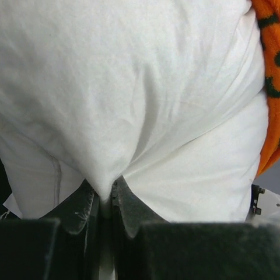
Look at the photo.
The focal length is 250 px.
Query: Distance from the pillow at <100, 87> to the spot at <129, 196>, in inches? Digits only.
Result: 2.1
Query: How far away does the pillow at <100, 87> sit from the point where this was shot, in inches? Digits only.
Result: 4.7
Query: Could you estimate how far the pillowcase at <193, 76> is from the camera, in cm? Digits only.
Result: 14.8
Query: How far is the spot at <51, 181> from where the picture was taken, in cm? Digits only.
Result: 13.7
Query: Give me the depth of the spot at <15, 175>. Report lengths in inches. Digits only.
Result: 5.6
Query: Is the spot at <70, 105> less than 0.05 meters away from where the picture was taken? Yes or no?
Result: No
